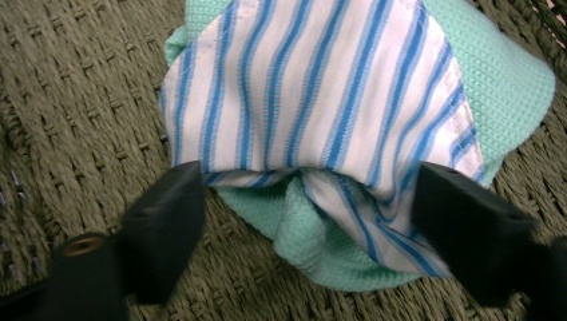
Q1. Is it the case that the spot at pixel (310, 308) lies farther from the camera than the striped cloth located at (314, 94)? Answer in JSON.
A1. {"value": true}

